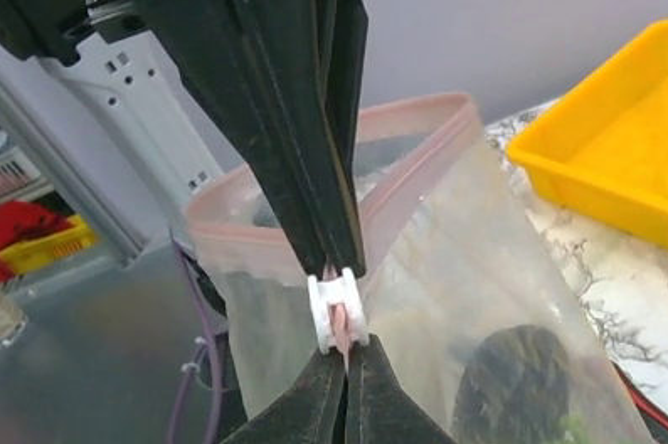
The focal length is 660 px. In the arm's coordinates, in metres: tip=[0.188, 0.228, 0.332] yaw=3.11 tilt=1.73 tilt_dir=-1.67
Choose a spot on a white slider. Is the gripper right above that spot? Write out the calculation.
White slider: at (330, 293)
Going straight down, the gripper lands at: (354, 346)
Offset right in the picture ≈ 0.001 m
Offset up in the picture ≈ 0.000 m
Picture right, in the arm's axes = (cos(yaw), sin(yaw)) = (cos(3.11), sin(3.11)) = (-1.000, 0.032)
Picture up, in the arm's axes = (-sin(yaw), cos(yaw)) = (-0.032, -1.000)
Move = offset right * picture right + offset up * picture up = 0.001 * (-1.000, 0.032) + 0.000 * (-0.032, -1.000) = (-0.001, 0.000) m
Target = tip + move = (0.188, 0.228) + (-0.001, 0.000) = (0.187, 0.228) m
Distance to move = sqrt((-0.001)^2 + 0.000^2) = 0.001 m
Lined up (within 0.02 m)? 0.001 < 0.02, so yes
